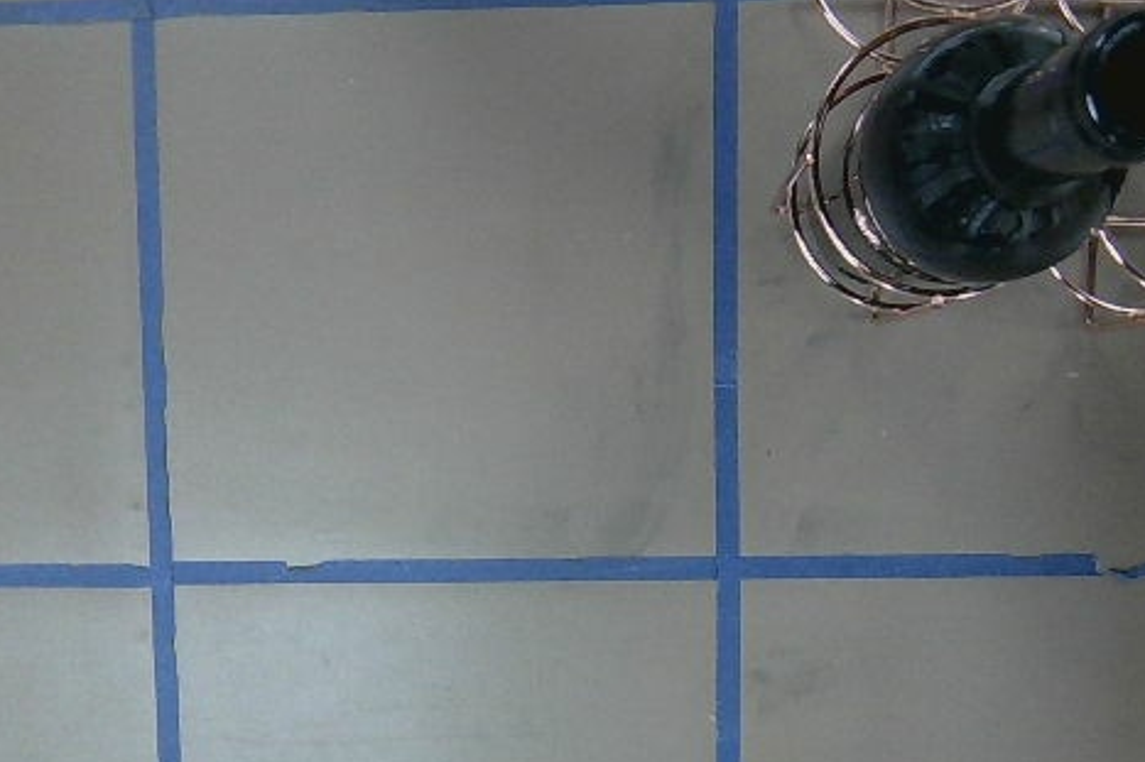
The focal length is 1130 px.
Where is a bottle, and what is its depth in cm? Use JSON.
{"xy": [1004, 135], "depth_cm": 26.6}
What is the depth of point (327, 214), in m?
0.47
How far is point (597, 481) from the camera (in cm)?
47.9
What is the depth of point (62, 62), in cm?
47.3
